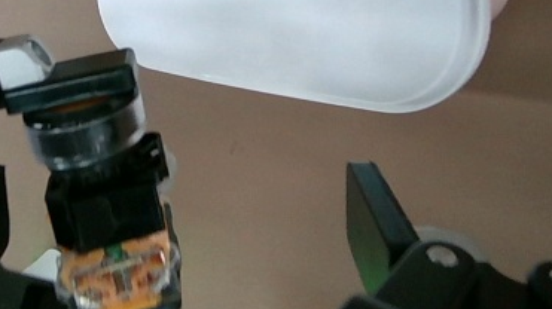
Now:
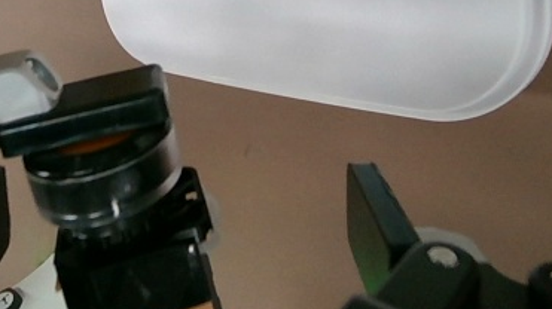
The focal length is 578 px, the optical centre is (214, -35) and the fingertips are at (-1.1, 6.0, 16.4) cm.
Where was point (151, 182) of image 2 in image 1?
[120, 135]
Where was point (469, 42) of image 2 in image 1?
[415, 42]
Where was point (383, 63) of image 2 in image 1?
[342, 60]
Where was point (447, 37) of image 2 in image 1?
[397, 38]
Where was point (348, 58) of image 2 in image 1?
[313, 56]
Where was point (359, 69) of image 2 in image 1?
[321, 65]
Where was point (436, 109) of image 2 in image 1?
[386, 101]
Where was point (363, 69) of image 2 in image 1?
[325, 65]
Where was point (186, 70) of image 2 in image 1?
[174, 68]
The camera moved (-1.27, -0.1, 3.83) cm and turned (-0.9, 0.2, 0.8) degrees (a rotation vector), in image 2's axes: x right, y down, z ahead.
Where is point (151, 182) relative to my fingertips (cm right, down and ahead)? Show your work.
Same point in image 1: (120, 135)
Lens distortion: small
Without the rotation = (120, 135) rotated by (0.9, -0.2, -0.8) degrees = (121, 127)
Disparity in y = 127 − 182 = -55 px
Pixels from centre = 127 − (-35) = 162 px
Depth = (focal length × move down − pixels from centre × move ahead) ÷ disparity = (578 × (-0.1) − 162 × 3.83) ÷ (-55) = (-57.8 − 620.46) ÷ (-55) = -678.26 ÷ (-55) = 12.3 cm
Right of the camera = (x − centre x) × depth ÷ focal length = (151 − 214) × 12.3 ÷ 578 = -1.3 cm
Down from the camera = (y − centre y) × depth ÷ focal length = (182 − (-35)) × 12.3 ÷ 578 = 4.6 cm
Offset = (right, down, depth) − fingertips = (-1.3, 4.6, 12.3) − (-1.1, 6.0, 16.4) = (-0.2, -1.4, -4.1) cm
Would the fingertips close on that exact spot? maybe
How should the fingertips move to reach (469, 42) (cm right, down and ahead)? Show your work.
Same point in image 1: (415, 42)
Lens distortion: small
Without the rotation = (415, 42) rotated by (0.9, -0.2, -0.8) degrees = (413, 30)
Disparity in x = 413 − 469 = -56 px
Pixels from centre = 413 − 214 = 199 px
Depth = (focal length × move right − pixels from centre × move ahead) ÷ disparity = (578 × (-1.27) − 199 × 3.83) ÷ (-56) = (-734.06 − 762.17) ÷ (-56) = -1496.23 ÷ (-56) = 26.7 cm
Right of the camera = (x − centre x) × depth ÷ focal length = (469 − 214) × 26.7 ÷ 578 = 11.8 cm
Down from the camera = (y − centre y) × depth ÷ focal length = (42 − (-35)) × 26.7 ÷ 578 = 3.6 cm
Offset = (right, down, depth) − fingertips = (11.8, 3.6, 26.7) − (-1.1, 6.0, 16.4) = (12.9, -2.4, 10.3) cm
Would the fingertips close on that exact spot? no
